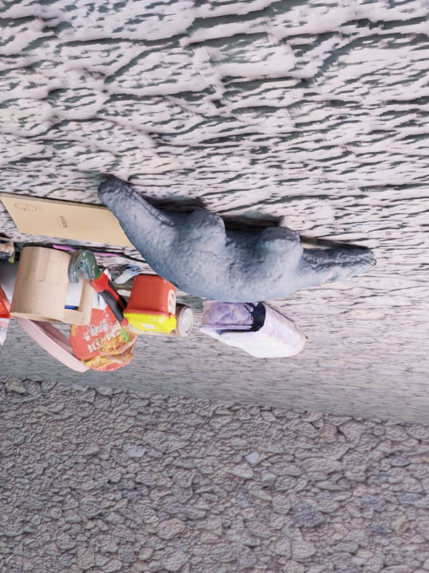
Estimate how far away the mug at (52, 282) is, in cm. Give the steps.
Edges: (13, 291), (93, 291)
Real size across the line of sight ≈ 12.3 cm
Apparent size = 93 − 13 = 80 px
Focal length ≈ 730 px
Depth = focal length × real size / apparent size = 730 × 12.3 / 80 = 112.2 cm
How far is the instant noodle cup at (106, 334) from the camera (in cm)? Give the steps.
Edges: (91, 310), (131, 359)
Real size across the line of sight ≈ 12.8 cm
Apparent size = √((131 − 91)² + (359 − 310)²) = 63 px
Depth = focal length × real size / apparent size = 730 × 12.8 / 63 = 148.3 cm
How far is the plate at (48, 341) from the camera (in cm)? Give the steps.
Edges: (21, 317), (83, 371)
Real size across the line of sight ≈ 17.0 cm
Apparent size = √((83 − 21)² + (371 − 317)²) = 82 px
Depth = focal length × real size / apparent size = 730 × 17.0 / 82 = 151.3 cm
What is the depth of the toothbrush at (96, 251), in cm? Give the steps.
Edges: (52, 246), (143, 260)
Real size across the line of sight ≈ 13.4 cm
Apparent size = √((143 − 52)² + (260 − 246)²) = 92 px
Depth = focal length × real size / apparent size = 730 × 13.4 / 92 = 106.3 cm
